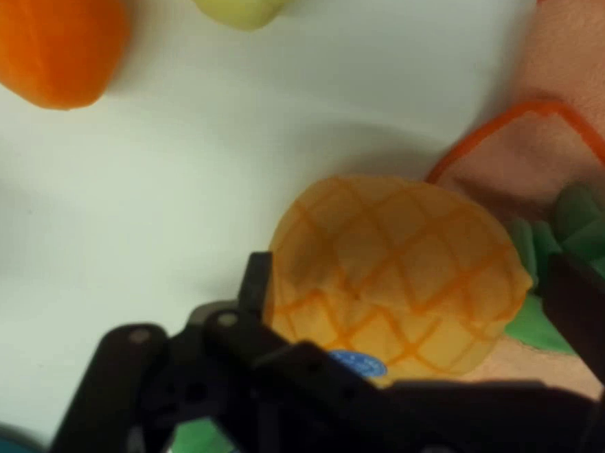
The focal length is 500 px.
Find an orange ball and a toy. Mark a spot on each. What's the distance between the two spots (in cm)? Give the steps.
Orange ball: at (47, 18), depth ≈ 17.7 cm
Toy: at (402, 283), depth ≈ 16.4 cm
Gap across the image ≈ 15.3 cm
Depth gap = 17.7 - 16.4 = 1.3 cm
Straight-line distance = √(gap across the image² + depth gap²) = √(15.3² + 1.3²) = 15.4 cm
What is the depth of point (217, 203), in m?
0.24
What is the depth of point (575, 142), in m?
0.21
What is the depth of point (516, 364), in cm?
24.1
